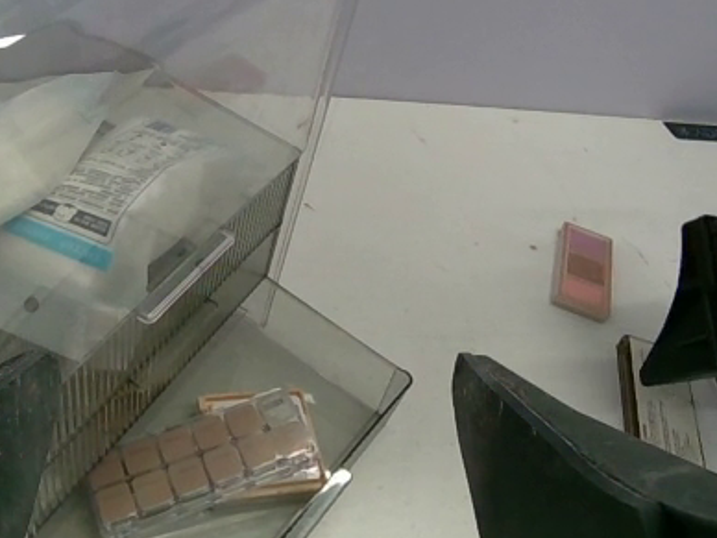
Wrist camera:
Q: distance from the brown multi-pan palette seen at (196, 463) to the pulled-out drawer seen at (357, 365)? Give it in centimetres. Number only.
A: 14.9
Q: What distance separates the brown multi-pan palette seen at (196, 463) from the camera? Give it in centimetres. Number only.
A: 40.2
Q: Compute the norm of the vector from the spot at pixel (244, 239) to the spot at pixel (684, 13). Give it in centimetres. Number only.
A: 61.3
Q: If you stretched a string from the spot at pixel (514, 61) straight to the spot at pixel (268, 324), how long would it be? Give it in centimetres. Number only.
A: 42.9
